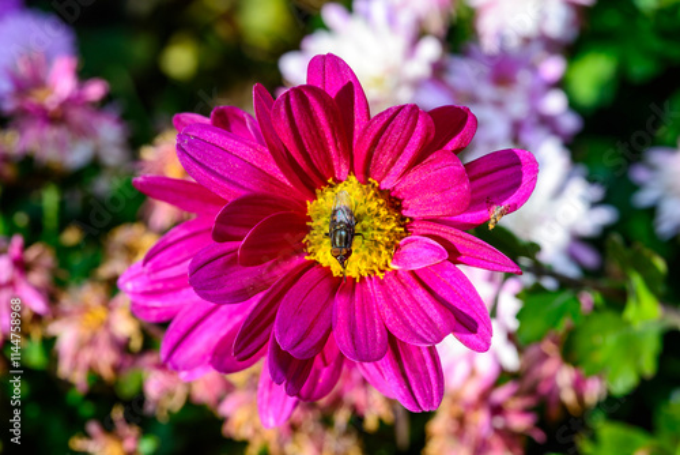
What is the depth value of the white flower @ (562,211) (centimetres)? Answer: 17.2
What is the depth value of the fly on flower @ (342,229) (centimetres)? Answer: 11.3
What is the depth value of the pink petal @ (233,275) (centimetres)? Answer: 11.1
